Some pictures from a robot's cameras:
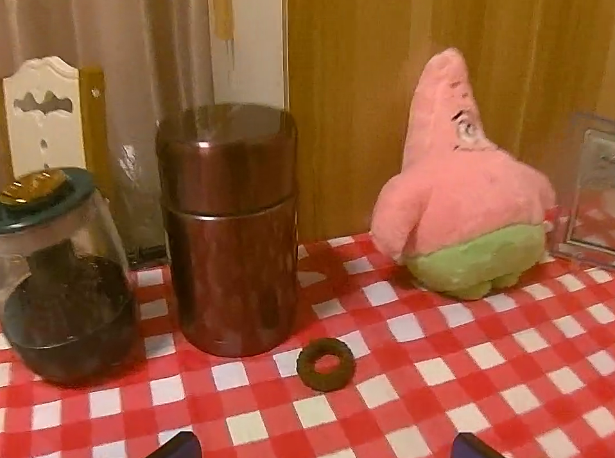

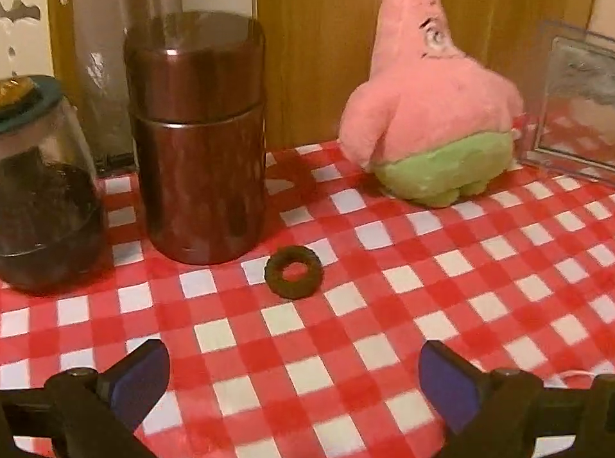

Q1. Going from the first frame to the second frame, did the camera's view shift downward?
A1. yes

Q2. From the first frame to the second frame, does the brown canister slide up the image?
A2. yes

